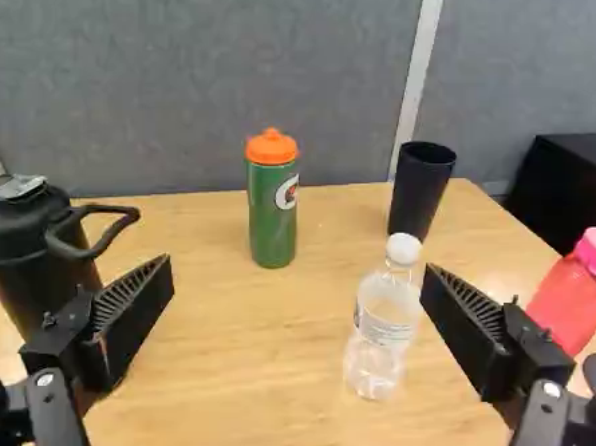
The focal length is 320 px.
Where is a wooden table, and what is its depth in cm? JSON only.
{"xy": [244, 423], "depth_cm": 33.3}
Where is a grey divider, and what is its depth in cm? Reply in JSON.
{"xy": [177, 62], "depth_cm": 59.5}
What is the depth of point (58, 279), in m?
0.257
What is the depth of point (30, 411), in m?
0.094
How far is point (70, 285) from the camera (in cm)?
26.9
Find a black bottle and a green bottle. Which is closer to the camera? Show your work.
Black bottle: pixel (30, 249), depth ≈ 23.5 cm
Green bottle: pixel (272, 212), depth ≈ 46.1 cm
Compare the depths: 23.5 < 46.1
Closer to the camera: black bottle
